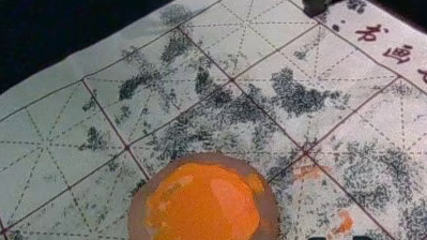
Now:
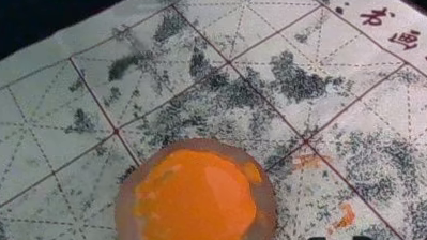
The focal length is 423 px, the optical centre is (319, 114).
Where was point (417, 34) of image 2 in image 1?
[410, 49]
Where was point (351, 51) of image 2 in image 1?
[347, 67]
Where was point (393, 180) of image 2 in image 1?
[388, 187]
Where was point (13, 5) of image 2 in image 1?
[28, 31]
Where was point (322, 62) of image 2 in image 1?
[320, 77]
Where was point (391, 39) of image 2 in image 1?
[385, 53]
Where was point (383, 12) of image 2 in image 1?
[377, 28]
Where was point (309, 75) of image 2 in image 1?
[308, 90]
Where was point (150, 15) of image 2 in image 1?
[157, 37]
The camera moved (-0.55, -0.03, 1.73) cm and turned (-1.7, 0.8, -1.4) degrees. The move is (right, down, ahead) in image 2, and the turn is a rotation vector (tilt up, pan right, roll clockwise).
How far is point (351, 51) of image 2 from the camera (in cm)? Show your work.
Same point in image 1: (347, 67)
Lens distortion: small
Corrected for the turn = (347, 67) rotated by (1.7, -0.8, 1.4) degrees = (342, 55)
Shift in x = 342 - 351 = -9 px, too small to triangulate
Estimated depth ≈ 33.2 cm
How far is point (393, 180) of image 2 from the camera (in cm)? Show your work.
Same point in image 1: (388, 187)
Lens distortion: small
Corrected for the turn = (388, 187) rotated by (1.7, -0.8, 1.4) degrees = (380, 176)
Shift in x = 380 - 393 = -13 px
Pixels from centre = 380 - 319 = 61 px
Depth = (focal length · move right - pixels from centre · move ahead) / shift = (423 · (-0.55) - 61 · 1.73) / (-13) = (-232.65 - 105.53) / (-13) = -338.18 / (-13) = 26.0 cm
